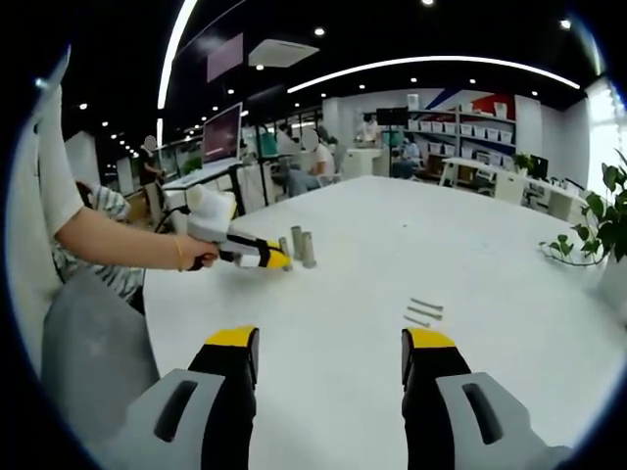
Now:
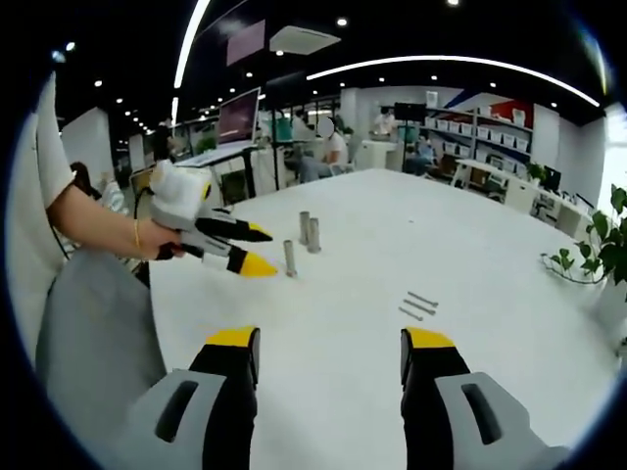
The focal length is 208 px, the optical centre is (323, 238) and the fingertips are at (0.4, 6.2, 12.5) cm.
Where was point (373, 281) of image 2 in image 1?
[373, 290]
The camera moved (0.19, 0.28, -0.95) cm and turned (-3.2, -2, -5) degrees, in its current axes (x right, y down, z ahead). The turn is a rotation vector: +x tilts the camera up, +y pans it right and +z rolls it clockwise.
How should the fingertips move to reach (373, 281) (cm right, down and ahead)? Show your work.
In image 1: (373, 290)
Lens distortion: small
With the camera's turn undone = (373, 290) rotated by (3.2, 2, 5) degrees = (376, 283)
Parallax in x = 376 - 373 = 3 px, too small to triangulate
Estimated depth ≈ 32.4 cm
Right of the camera ≈ 8.1 cm
Down from the camera ≈ 6.9 cm
Offset = (right, down, depth) - fingertips = (8.1, 6.9, 32.4) - (0.4, 6.2, 12.5) = (7.7, 0.7, 19.9) cm
Between the fingers? no
